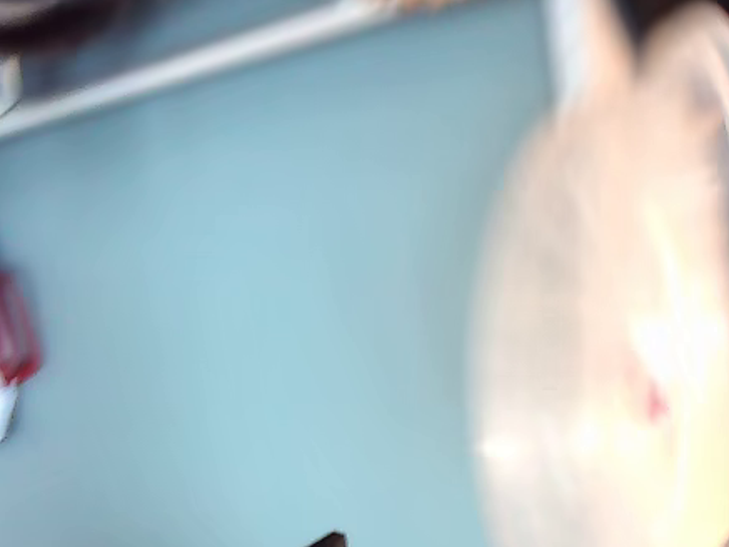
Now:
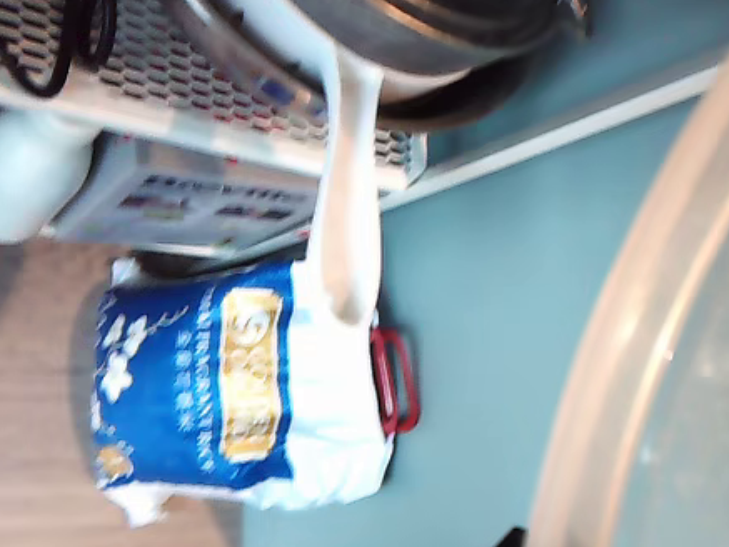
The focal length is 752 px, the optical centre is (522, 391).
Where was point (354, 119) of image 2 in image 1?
out of view
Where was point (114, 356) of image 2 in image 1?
out of view
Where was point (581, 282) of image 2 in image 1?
[201, 219]
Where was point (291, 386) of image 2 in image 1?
out of view
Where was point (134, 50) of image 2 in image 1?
out of view
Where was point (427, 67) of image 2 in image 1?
out of view
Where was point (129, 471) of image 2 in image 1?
out of view
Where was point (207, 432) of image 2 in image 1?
out of view
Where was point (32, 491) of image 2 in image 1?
out of view
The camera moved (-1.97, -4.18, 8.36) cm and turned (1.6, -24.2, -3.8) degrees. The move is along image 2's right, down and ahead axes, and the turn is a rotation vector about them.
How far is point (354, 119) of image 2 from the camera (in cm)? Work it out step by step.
In image 1: out of view, so can't triangulate
Depth ≈ 37.8 cm
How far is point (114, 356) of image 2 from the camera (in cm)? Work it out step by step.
In image 1: out of view, so can't triangulate
Depth ≈ 78.4 cm
